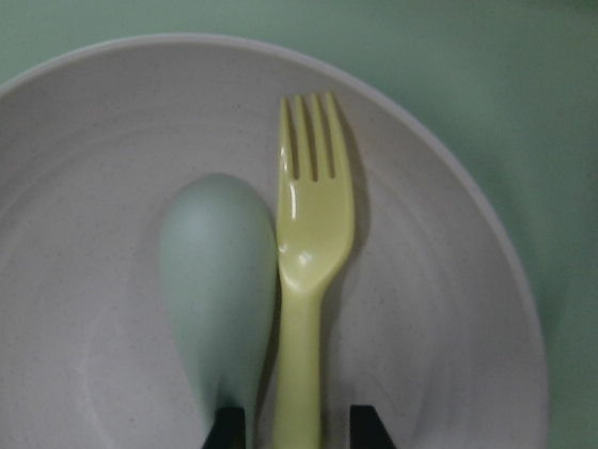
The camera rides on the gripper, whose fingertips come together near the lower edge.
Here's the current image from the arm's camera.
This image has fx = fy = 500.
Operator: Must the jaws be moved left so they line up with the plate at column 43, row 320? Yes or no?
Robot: yes
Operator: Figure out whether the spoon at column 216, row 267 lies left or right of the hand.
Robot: left
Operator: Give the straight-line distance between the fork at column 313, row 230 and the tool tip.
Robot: 6.7 cm
